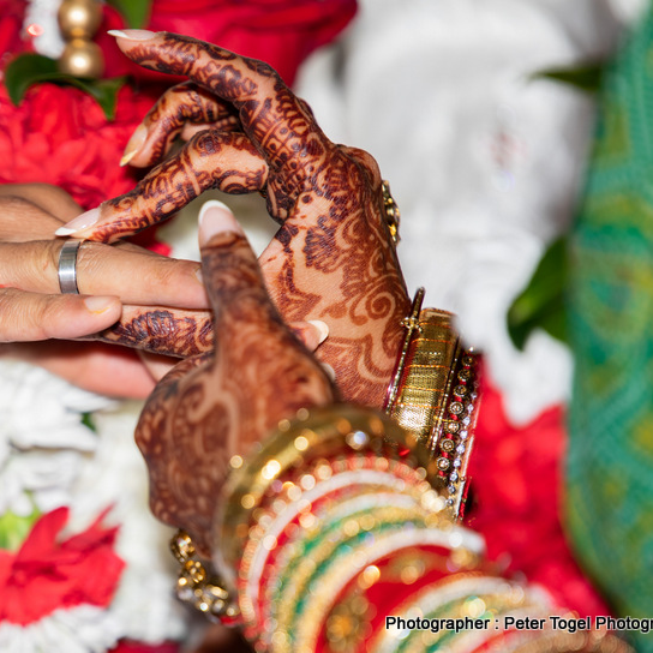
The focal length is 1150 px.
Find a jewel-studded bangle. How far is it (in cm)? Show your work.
Position in the image: (437, 394)
Endpoints: (420, 288), (459, 516)
Size in pixels = sqrt((459 - 420)^2 + (516 - 288)^2) = 231 px
Real size: about 7.7 cm
Distance = focal length * real size / size in pixels = 1150 * 7.7 / 231 = 38.3 cm
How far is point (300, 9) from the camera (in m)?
0.452
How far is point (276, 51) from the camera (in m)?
0.462
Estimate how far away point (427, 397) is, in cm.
38.0
